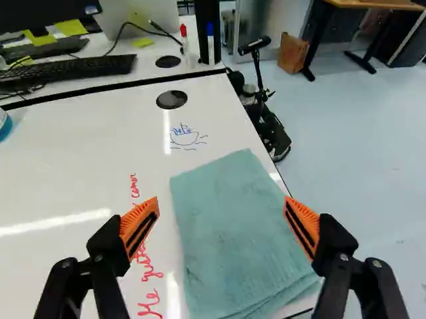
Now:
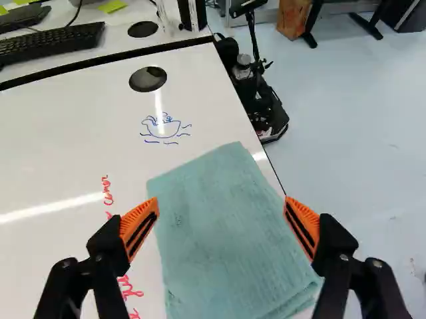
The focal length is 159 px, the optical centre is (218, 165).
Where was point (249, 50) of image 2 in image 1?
[254, 81]
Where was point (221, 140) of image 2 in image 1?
[233, 148]
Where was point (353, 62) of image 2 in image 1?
[349, 93]
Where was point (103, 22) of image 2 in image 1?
[135, 55]
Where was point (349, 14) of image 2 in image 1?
[344, 52]
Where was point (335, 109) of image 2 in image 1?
[334, 134]
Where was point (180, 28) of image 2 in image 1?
[199, 62]
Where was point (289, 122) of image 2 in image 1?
[291, 144]
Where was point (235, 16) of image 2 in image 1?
[242, 54]
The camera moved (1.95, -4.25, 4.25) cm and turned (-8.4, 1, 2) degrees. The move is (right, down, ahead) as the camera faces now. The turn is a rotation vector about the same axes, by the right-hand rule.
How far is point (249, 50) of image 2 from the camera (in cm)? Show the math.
Same point in image 1: (254, 81)
Lens distortion: small
Without the rotation = (254, 81) rotated by (8.4, -1, -2) degrees = (251, 48)
Parallax in x = 251 - 249 = 2 px, too small to triangulate
Estimated depth ≈ 166.4 cm
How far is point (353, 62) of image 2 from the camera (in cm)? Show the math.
Same point in image 1: (349, 93)
Lens distortion: small
Without the rotation = (349, 93) rotated by (8.4, -1, -2) degrees = (352, 59)
Parallax in y = 59 - 62 = -3 px, too small to triangulate
Estimated depth ≈ 157.3 cm
